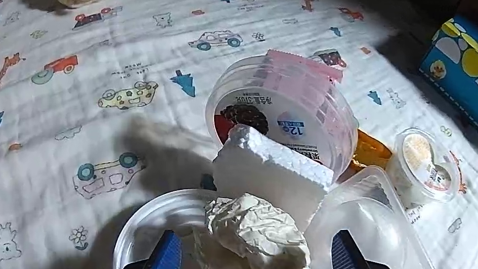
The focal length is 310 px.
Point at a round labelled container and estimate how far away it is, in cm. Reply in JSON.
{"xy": [280, 110], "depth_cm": 15.4}
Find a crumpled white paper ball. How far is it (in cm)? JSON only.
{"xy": [260, 258], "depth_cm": 12.1}
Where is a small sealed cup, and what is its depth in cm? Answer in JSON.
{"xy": [423, 164], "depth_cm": 21.9}
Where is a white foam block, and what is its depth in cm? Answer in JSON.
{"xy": [265, 169], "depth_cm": 15.1}
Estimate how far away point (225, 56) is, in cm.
27.5
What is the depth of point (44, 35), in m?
0.24
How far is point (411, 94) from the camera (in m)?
0.32
